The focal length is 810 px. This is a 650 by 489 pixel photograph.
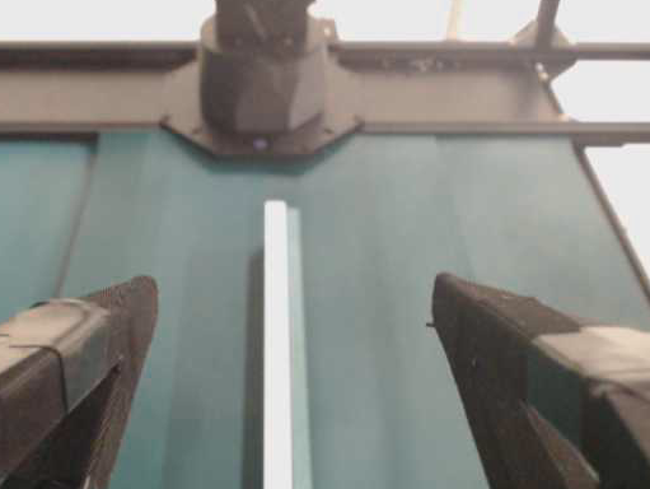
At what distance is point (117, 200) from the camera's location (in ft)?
2.180

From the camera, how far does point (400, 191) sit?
0.689 metres

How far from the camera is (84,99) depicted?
777mm

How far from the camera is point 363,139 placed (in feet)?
2.445

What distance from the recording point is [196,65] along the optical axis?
0.818m

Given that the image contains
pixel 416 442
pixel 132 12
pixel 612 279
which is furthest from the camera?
pixel 132 12

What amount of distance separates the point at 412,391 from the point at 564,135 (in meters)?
0.348

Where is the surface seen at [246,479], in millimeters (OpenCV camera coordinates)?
(-47, 139, 476)

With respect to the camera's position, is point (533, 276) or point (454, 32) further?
point (454, 32)

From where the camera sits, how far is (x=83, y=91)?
789 mm

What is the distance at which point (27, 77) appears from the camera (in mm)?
807

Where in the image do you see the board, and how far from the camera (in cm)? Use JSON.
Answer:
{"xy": [277, 396], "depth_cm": 50.8}

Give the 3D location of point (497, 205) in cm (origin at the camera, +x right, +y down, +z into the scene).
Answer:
(14.4, -3.2, 68.0)

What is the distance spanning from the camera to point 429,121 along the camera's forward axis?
0.769 metres

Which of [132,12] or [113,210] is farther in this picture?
[132,12]

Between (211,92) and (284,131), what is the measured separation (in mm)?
74

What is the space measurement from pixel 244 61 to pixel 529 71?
325 mm

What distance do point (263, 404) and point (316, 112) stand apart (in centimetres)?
33.1
